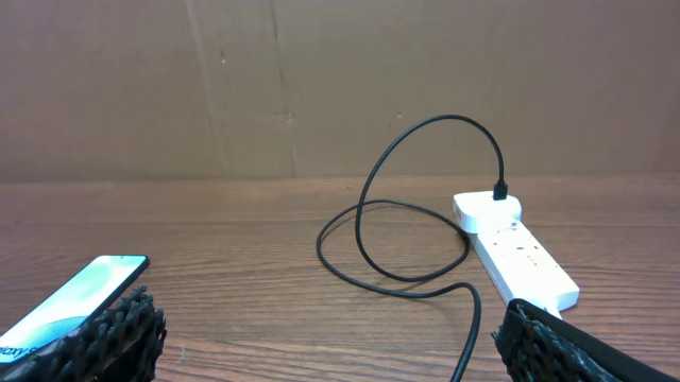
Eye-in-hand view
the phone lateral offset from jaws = 28.0 centimetres to the left.
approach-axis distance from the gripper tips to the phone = 21.1 centimetres.
